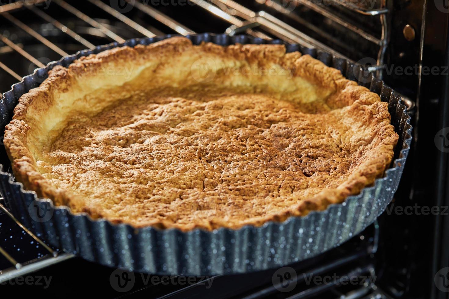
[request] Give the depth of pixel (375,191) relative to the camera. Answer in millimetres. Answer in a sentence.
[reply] I'd estimate 411 mm.
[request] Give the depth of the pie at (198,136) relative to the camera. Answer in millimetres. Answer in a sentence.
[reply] I'd estimate 495 mm.
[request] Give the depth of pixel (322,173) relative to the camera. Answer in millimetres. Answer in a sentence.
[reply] I'd estimate 458 mm.
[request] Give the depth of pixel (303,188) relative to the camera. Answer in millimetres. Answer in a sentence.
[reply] I'd estimate 446 mm.
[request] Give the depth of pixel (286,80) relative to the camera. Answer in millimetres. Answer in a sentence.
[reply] I'd estimate 555 mm.
